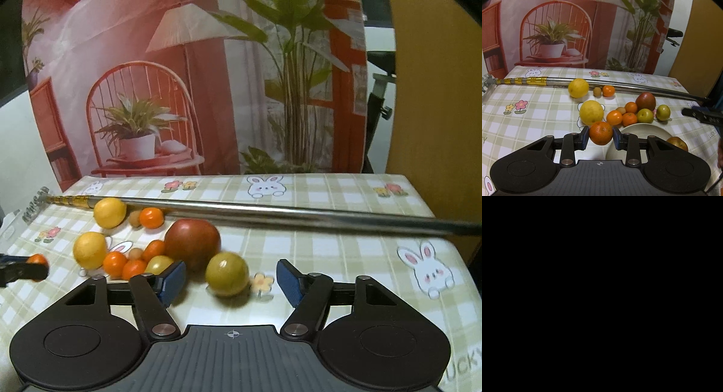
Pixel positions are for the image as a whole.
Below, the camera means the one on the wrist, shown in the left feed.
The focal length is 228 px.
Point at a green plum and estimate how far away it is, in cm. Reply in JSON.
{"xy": [227, 273], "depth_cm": 22.6}
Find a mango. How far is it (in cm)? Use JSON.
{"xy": [192, 241], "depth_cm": 25.6}
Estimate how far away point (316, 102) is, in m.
0.527
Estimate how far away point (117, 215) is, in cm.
36.4
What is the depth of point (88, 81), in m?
0.552
